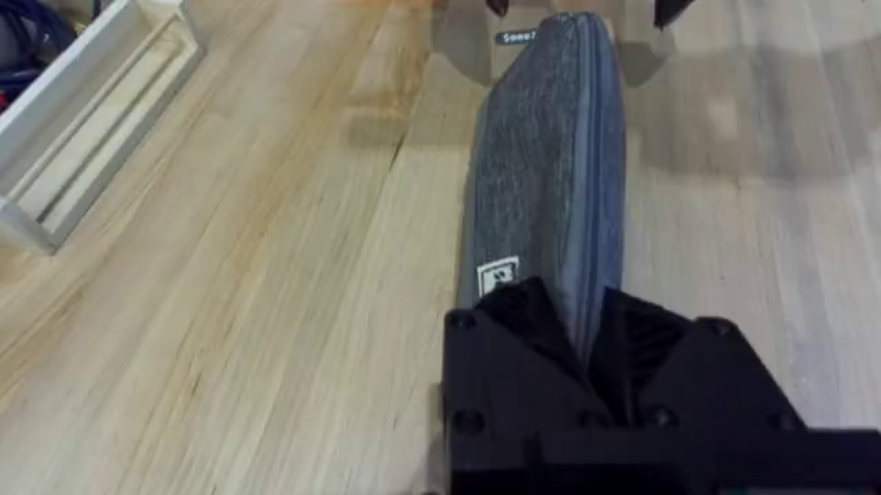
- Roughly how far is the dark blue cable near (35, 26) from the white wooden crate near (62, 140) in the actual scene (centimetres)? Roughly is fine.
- roughly 9 cm
